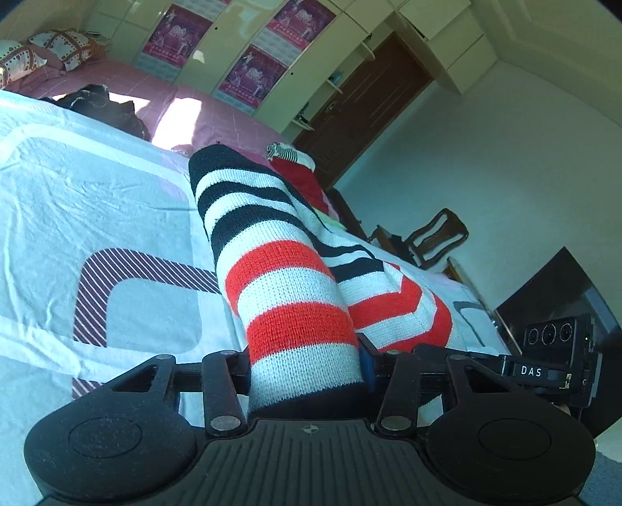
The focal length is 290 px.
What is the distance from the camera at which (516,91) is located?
201.6 centimetres

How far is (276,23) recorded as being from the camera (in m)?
1.65

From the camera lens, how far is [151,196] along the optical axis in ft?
0.84

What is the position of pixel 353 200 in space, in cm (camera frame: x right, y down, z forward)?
(50.9, -82.7, 341.0)

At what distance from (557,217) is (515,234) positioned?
1.395 ft

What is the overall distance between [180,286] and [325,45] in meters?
2.51

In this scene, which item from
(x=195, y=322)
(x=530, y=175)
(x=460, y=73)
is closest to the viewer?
(x=195, y=322)

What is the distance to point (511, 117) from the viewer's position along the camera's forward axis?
2.06 meters

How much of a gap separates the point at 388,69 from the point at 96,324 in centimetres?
341.8

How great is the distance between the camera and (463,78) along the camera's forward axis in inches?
92.22

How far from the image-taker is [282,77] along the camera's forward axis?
2.03 metres

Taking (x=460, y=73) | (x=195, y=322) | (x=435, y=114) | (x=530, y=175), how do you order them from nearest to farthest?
(x=195, y=322) < (x=530, y=175) < (x=460, y=73) < (x=435, y=114)

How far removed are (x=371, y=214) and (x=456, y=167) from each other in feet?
3.58

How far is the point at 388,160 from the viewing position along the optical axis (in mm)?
3145

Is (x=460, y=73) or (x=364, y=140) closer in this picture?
(x=460, y=73)

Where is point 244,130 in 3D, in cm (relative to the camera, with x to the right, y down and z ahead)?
(-37.1, -77.3, 146.0)

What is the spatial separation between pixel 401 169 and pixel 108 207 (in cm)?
318.0

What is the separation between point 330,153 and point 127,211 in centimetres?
332.9

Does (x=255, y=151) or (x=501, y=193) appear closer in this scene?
(x=255, y=151)

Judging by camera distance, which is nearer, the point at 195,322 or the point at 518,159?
the point at 195,322

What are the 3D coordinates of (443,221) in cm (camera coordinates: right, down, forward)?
(120.8, -44.5, 246.2)

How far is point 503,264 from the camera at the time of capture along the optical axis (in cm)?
199.3

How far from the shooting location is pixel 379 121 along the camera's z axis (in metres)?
3.08
